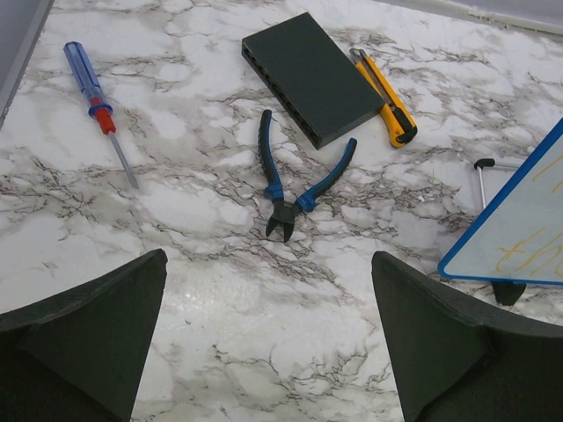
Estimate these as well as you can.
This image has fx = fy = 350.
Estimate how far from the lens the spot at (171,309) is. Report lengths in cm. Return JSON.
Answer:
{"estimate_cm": 32.2}
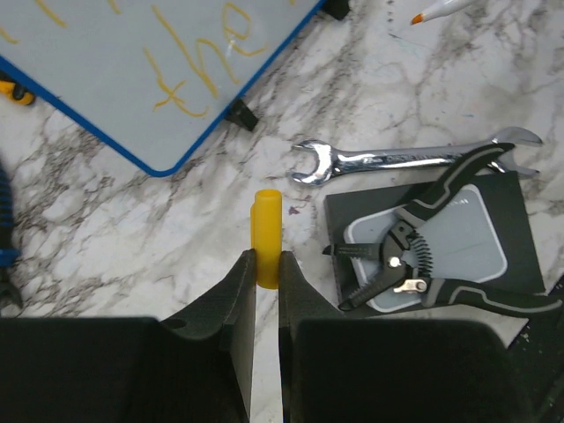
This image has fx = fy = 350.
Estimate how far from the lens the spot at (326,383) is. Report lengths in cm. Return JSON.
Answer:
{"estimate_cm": 3.0}
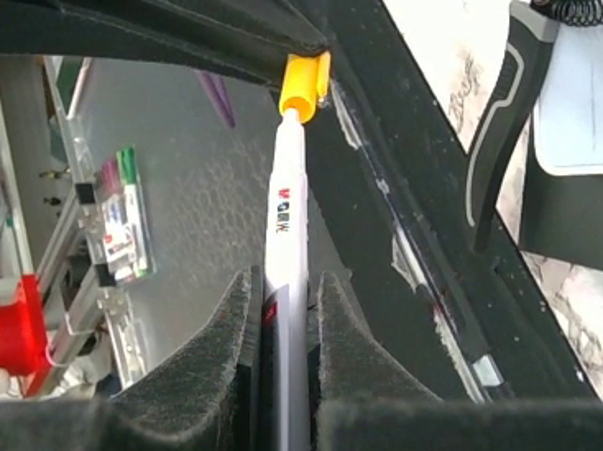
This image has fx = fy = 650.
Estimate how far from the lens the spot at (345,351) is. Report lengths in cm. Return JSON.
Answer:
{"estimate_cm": 9.6}
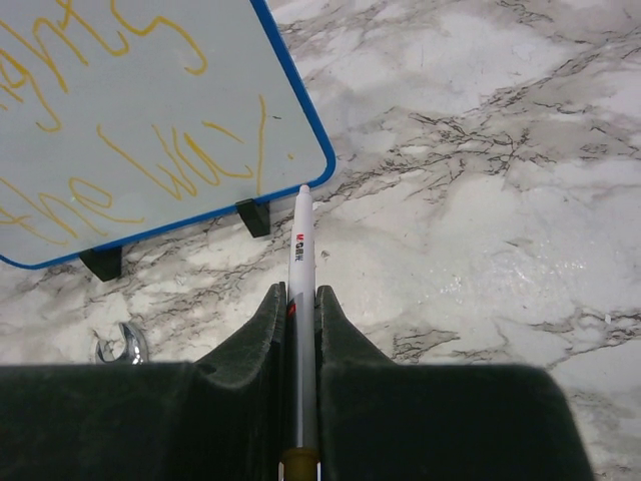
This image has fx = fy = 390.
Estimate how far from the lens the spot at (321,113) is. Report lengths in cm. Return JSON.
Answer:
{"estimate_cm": 30.5}
